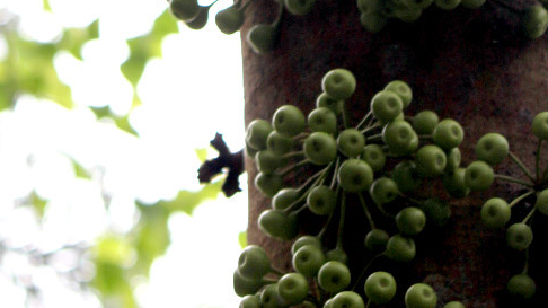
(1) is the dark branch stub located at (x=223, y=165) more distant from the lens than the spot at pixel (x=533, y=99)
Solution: yep
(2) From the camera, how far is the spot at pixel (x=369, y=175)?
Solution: about 92.9 cm
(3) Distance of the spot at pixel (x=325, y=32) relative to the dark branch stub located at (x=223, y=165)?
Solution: about 17.0 cm
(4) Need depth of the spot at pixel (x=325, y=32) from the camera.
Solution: about 104.5 cm
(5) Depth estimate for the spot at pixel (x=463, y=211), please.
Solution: about 95.7 cm
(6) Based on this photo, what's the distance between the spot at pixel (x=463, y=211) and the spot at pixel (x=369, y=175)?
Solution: about 8.2 cm
